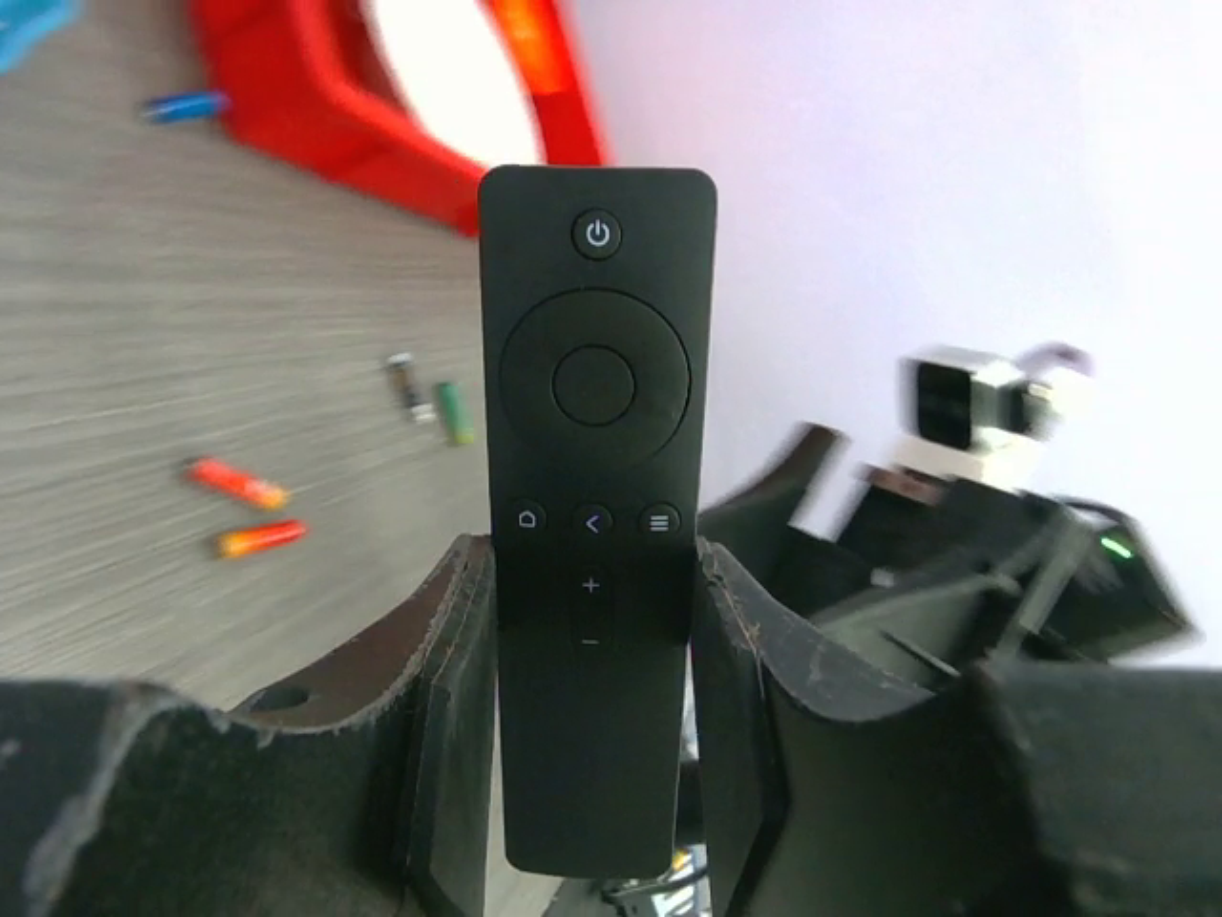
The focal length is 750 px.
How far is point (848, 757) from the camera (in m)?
0.048
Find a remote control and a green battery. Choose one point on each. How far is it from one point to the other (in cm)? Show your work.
Remote control: pixel (596, 256), depth ~ 11.7 cm
Green battery: pixel (455, 419), depth ~ 49.0 cm
Offset in the image plane ~ 10.0 cm
Depth offset = 49.0 - 11.7 = 37.3 cm
Straight-line distance = sqrt(offset in the image plane**2 + depth offset**2) = sqrt(10.0**2 + 37.3**2) = 38.6 cm
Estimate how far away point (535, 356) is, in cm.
12.2
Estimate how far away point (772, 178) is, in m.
0.762
